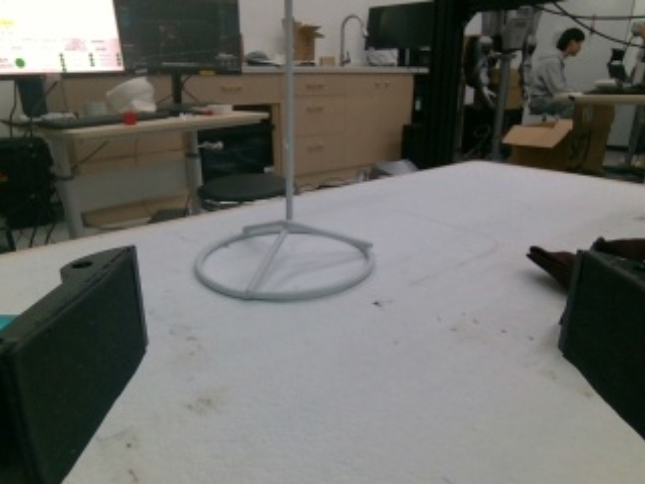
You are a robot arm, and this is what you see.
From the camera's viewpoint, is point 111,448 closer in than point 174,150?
yes
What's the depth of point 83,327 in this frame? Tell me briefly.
The estimated depth of point 83,327 from the camera is 7.0 cm.
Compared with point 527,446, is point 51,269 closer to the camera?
no
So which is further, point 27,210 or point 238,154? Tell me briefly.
Out of point 27,210 and point 238,154, the one further from the camera is point 238,154.
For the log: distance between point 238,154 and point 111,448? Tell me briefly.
The actual distance between point 238,154 and point 111,448 is close to 270.6 cm.
